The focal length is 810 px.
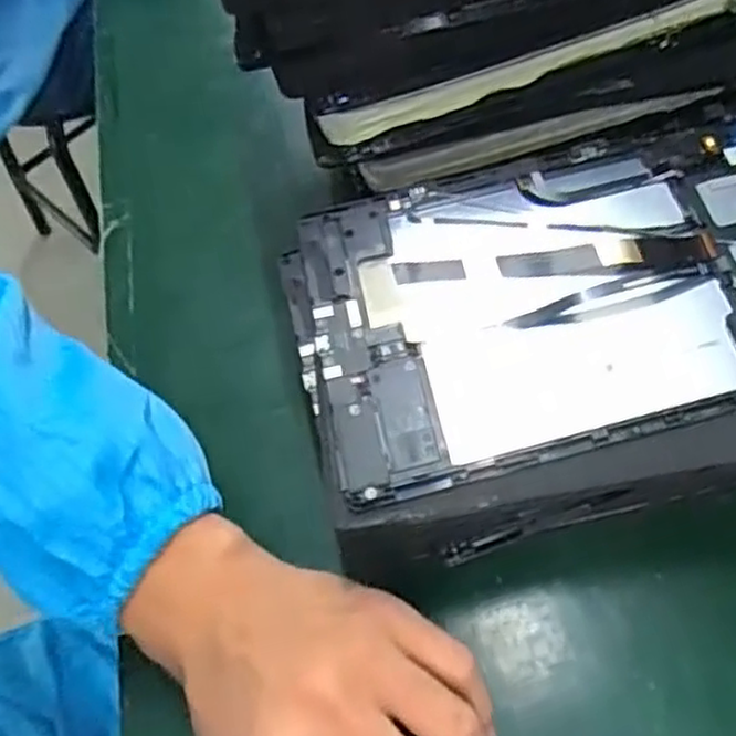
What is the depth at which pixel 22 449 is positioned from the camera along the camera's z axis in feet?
1.174

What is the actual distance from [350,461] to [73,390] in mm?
142

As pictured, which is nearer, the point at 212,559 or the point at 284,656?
the point at 284,656

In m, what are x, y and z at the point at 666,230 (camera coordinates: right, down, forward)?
(0.140, -0.064, 0.360)

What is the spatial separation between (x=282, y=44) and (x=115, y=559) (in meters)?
0.237

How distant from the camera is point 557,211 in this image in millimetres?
379

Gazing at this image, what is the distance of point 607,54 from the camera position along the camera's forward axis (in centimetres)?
40.4

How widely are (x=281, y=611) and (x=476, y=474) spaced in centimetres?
9.7

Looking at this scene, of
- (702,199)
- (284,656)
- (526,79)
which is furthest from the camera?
(526,79)

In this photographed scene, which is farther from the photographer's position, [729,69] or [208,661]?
[729,69]

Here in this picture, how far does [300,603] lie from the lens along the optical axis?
0.345 m

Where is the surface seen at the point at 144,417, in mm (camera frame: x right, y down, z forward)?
(-102, 21, 392)

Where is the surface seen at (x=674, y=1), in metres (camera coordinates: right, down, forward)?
(0.161, -0.193, 0.392)

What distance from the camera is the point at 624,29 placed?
39.5 cm

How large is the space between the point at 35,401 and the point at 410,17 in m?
0.239

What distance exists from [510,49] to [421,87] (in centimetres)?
4.9

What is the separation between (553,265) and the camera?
0.367 m

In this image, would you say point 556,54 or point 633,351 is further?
point 556,54

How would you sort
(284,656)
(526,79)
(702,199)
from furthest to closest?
1. (526,79)
2. (702,199)
3. (284,656)

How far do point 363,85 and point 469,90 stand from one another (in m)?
0.057

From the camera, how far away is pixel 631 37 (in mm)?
399

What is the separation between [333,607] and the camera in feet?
1.110

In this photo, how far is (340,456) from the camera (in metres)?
0.338
